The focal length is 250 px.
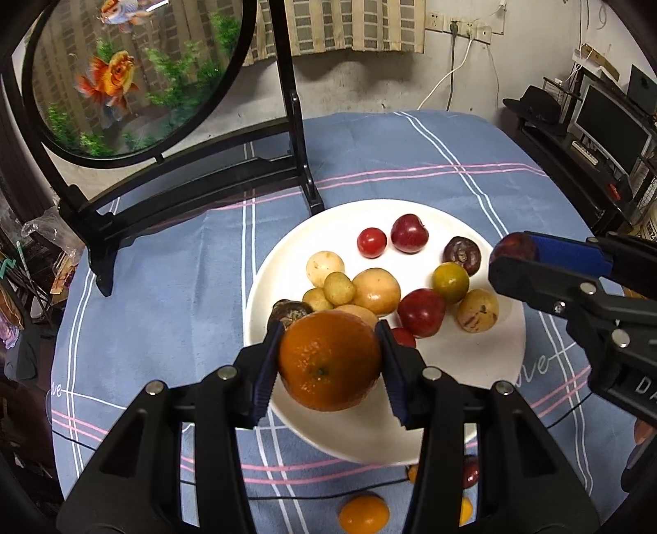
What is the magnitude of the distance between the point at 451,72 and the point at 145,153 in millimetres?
1019

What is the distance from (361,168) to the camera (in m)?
0.34

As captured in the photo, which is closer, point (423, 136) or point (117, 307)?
point (117, 307)

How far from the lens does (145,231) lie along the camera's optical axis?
1.052 ft

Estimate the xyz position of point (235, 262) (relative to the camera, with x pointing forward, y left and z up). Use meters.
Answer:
(0.278, 0.107, -0.003)

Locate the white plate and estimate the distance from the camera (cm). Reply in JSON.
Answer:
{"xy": [464, 361], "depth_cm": 19.3}

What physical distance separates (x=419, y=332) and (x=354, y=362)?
123 millimetres

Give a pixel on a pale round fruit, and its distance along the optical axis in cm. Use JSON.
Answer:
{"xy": [375, 291], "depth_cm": 20.9}

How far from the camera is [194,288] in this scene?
0.26 m

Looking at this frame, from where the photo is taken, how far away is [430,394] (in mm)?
69

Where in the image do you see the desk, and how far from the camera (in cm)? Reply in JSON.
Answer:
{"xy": [172, 263], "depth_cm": 28.1}

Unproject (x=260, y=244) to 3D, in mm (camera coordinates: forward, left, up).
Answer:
(294, 81, 19)

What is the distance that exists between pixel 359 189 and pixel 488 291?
20.2cm

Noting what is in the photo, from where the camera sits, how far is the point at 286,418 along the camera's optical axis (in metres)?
0.16

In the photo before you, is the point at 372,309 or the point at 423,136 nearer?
the point at 372,309

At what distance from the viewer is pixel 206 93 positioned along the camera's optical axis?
0.20m

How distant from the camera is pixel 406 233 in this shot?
0.794ft

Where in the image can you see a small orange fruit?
[364,514]

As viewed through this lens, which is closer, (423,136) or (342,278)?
(342,278)

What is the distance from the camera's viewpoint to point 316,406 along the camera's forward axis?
88 millimetres

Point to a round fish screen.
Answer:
(134, 74)

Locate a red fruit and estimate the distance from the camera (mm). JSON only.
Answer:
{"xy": [421, 312], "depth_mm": 189}

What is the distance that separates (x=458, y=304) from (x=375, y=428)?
0.13m
